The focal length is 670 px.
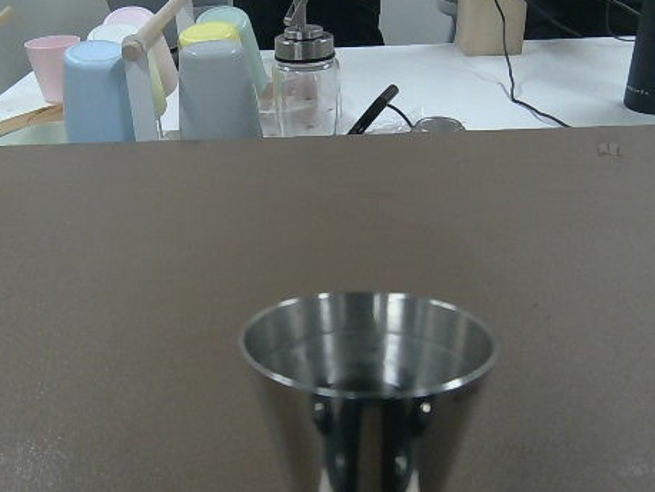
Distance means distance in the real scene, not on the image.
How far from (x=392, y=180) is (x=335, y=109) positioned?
6.21 inches

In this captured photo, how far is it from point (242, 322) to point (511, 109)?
652 mm

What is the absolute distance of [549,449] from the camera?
0.826 feet

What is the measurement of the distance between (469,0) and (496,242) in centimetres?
78.6

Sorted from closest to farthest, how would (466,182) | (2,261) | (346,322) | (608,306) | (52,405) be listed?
1. (346,322)
2. (52,405)
3. (608,306)
4. (2,261)
5. (466,182)

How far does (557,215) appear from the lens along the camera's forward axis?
40.5cm

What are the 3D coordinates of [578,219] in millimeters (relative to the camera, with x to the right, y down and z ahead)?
(149, -16, 399)

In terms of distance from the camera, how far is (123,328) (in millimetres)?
321

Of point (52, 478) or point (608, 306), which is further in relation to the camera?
point (608, 306)

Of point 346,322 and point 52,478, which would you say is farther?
point 52,478

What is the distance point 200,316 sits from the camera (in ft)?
1.073

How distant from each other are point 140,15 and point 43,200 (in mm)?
300

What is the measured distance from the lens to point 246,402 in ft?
0.907

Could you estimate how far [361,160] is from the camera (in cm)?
48.3

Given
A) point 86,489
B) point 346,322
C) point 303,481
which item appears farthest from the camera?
point 86,489

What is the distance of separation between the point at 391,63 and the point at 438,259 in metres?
0.765

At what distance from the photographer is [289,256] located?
373 millimetres

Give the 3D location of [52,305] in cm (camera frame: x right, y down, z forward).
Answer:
(-14.1, 3.0, 33.8)

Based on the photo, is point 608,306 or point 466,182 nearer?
point 608,306

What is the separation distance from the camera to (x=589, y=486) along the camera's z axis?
237 millimetres

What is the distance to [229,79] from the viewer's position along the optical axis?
1.798 ft

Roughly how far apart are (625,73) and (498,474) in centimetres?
89.6

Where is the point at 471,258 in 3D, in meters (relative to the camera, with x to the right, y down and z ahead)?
(0.079, 0.007, 0.367)
